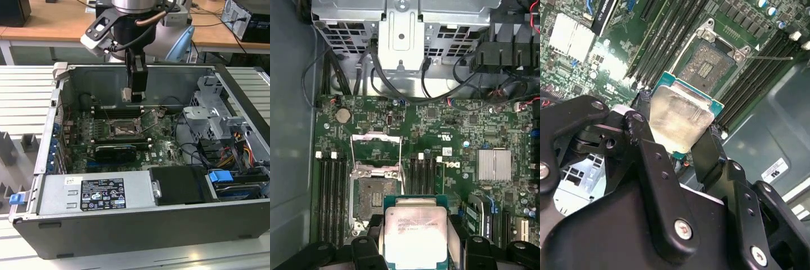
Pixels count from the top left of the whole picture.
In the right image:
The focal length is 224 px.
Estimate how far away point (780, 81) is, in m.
0.289
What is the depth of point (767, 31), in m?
0.258
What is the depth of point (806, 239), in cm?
8.8
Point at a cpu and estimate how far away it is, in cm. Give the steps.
Pixel: (679, 115)
Opposite edges: (651, 100), (703, 132)
Size in the image = √((703 - 651)² + (132 - 100)²) = 61 px
Actual size ≈ 4.1 cm
Distance from the camera = focal length · actual size / size in the image = 224 · 4.1 / 61 = 15.1 cm
